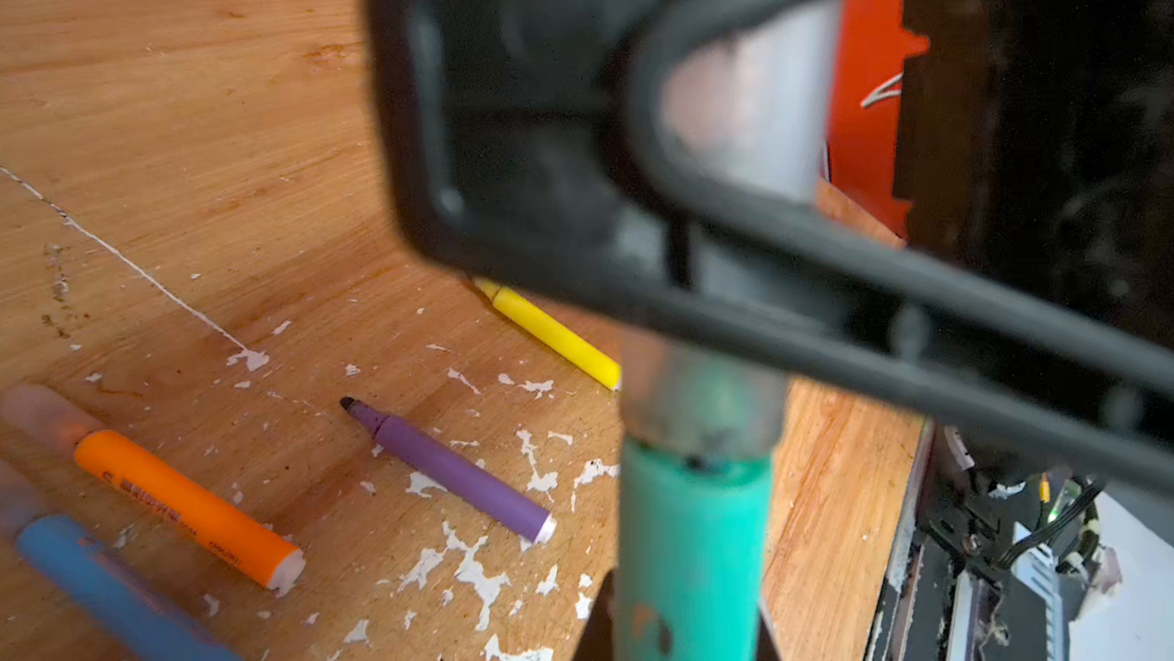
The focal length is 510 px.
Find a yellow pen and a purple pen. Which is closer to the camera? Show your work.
Yellow pen: pixel (552, 335), depth ≈ 32.4 cm
Purple pen: pixel (405, 443), depth ≈ 25.3 cm
Compare the depths: 25.3 < 32.4
Closer: purple pen
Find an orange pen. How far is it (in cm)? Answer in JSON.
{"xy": [214, 512], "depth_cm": 20.9}
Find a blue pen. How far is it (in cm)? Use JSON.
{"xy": [169, 640], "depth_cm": 18.4}
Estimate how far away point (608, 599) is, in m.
0.083
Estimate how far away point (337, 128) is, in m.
0.373
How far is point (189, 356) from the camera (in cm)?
25.0
